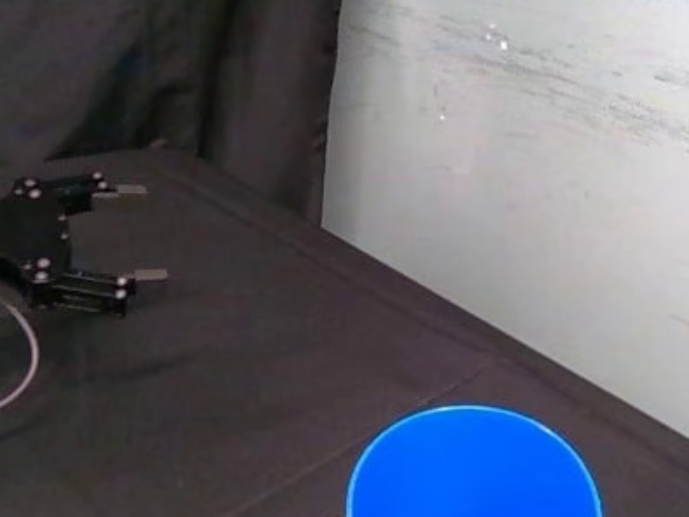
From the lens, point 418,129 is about 97.5 centimeters away.
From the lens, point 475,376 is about 52.6 centimeters away.
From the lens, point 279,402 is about 48.6 centimeters away.
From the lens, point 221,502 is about 40.2 centimeters away.
